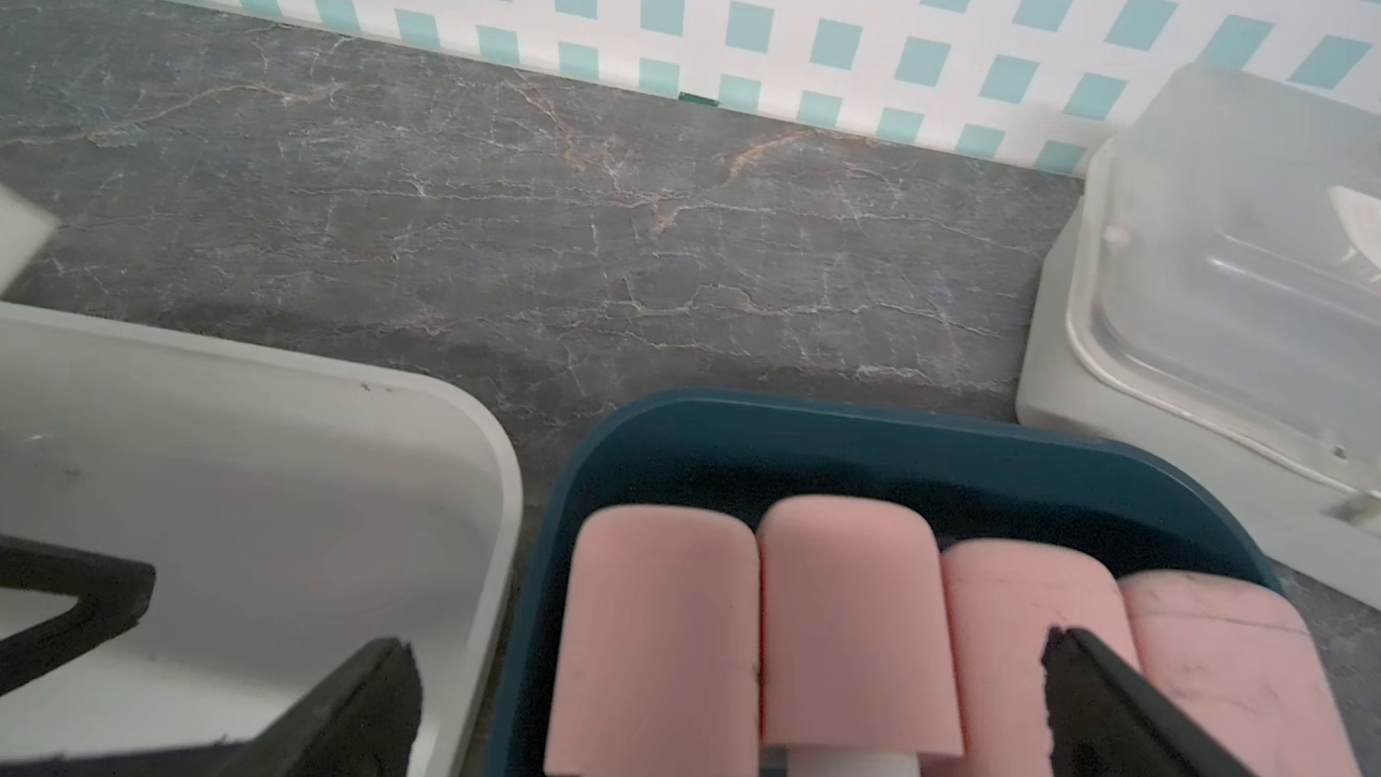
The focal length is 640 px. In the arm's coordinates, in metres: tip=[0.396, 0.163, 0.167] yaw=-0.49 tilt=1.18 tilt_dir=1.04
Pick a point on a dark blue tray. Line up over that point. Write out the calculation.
Dark blue tray: pixel (812, 452)
Going straight down, the gripper lands at: (692, 772)
Gap right in the picture: about 0.045 m
Gap up in the picture: about 0.103 m
Picture right, in the arm's axes = (cos(yaw), sin(yaw)) = (cos(-0.49), sin(-0.49)) = (0.882, -0.471)
Picture up, in the arm's axes = (-sin(yaw), cos(yaw)) = (0.471, 0.882)
Move = gap right * picture right + gap up * picture up = 0.045 * (0.882, -0.471) + 0.103 * (0.471, 0.882) = (0.088, 0.070) m
Goal = tip + move = (0.396, 0.163) + (0.088, 0.070) = (0.484, 0.233) m
Distance to move = sqrt(0.088^2 + 0.070^2) = 0.112 m
Lined up already (within 0.02 m)? 0.112 >= 0.02, so no
